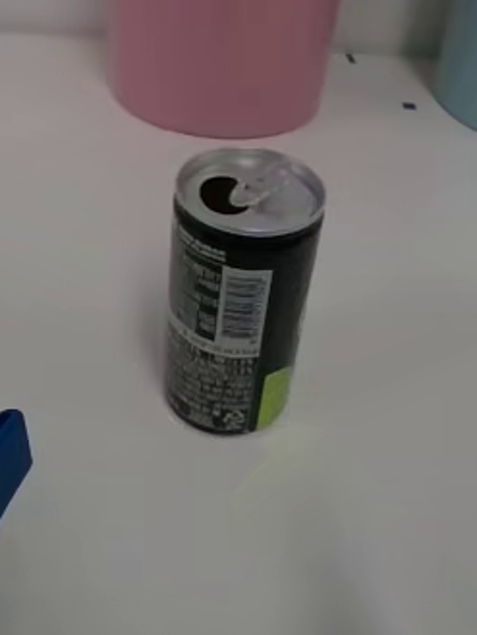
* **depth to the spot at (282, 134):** 19.7 inches.
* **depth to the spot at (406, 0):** 23.1 inches.
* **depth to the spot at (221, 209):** 10.0 inches.
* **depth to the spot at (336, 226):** 16.7 inches.
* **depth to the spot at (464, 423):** 12.6 inches.
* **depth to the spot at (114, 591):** 10.4 inches.
